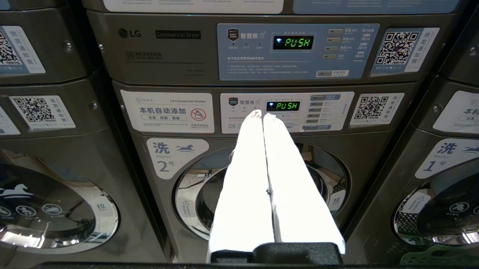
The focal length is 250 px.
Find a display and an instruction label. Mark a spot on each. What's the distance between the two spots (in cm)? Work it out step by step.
Display: at (285, 42), depth ~ 42.7 cm
Instruction label: at (163, 112), depth ~ 51.8 cm
Offset across the image ~ 26.5 cm
Depth offset = 51.8 - 42.7 = 9.1 cm
Total distance = sqrt(offset across the image**2 + depth offset**2) = sqrt(26.5**2 + 9.1**2) = 28.0 cm
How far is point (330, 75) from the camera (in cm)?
47.1
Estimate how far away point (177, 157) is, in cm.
60.6
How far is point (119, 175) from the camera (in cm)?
68.4
